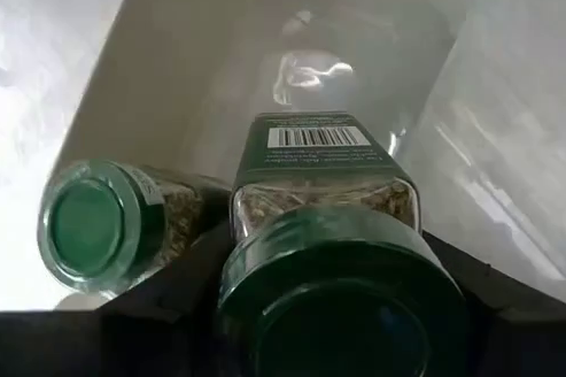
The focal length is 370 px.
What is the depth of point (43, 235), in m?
0.122
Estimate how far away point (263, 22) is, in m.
0.227
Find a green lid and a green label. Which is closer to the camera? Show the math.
Green lid: at (342, 308), depth: about 6.2 cm
Green label: at (307, 143), depth: about 10.7 cm
Comparison: 6.2 < 10.7
Closer to the camera: green lid
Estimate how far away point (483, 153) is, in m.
0.187
